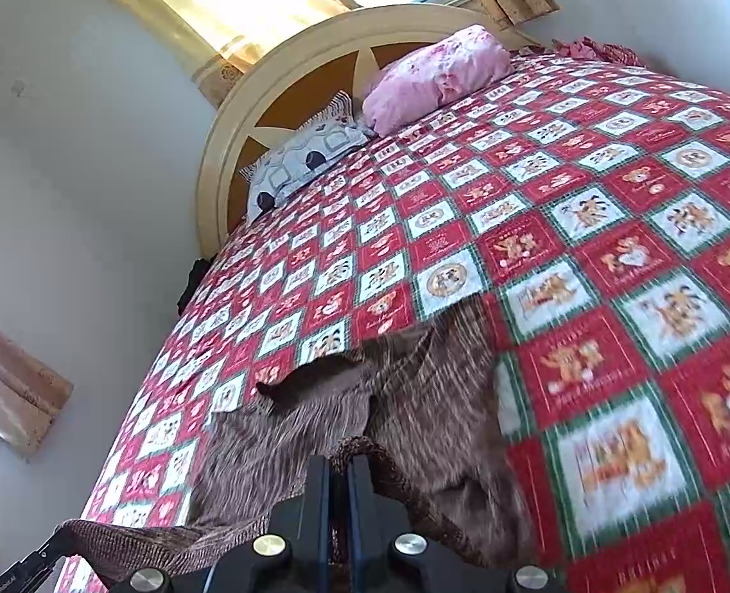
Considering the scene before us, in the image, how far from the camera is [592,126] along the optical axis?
0.54 m

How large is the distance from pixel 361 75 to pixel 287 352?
4.558ft

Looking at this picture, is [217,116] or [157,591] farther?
[217,116]

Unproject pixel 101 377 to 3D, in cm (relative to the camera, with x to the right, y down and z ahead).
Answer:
(-124.5, 33.9, 153.9)

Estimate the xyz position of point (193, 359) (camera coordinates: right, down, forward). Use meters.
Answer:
(-0.395, 0.138, 0.840)

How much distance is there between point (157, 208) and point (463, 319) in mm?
1999

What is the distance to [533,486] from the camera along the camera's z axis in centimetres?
21.1

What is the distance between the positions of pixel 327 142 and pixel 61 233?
5.087 feet

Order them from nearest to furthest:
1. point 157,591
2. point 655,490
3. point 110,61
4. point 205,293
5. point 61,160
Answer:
point 157,591, point 655,490, point 205,293, point 110,61, point 61,160

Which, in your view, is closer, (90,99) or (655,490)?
(655,490)

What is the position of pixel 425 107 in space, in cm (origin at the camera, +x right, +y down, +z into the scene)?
(20.4, -62.7, 118.3)

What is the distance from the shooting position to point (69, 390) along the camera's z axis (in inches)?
52.15

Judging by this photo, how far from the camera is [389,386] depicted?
14.46 inches

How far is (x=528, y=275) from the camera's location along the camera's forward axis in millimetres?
387

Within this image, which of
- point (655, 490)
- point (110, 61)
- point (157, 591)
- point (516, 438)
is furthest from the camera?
point (110, 61)

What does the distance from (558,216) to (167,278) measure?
7.143 ft

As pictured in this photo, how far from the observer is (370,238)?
2.289 feet

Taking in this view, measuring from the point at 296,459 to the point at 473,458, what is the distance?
193 millimetres

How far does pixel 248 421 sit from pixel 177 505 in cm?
16.9

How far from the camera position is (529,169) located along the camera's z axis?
55.3 centimetres

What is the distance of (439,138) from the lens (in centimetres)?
91.0

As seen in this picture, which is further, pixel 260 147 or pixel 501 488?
pixel 260 147

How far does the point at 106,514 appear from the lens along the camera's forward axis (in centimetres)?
55.0
